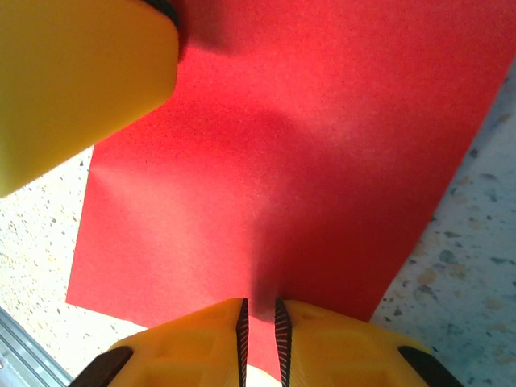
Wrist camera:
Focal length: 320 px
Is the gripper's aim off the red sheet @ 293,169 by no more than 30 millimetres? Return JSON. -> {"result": false}
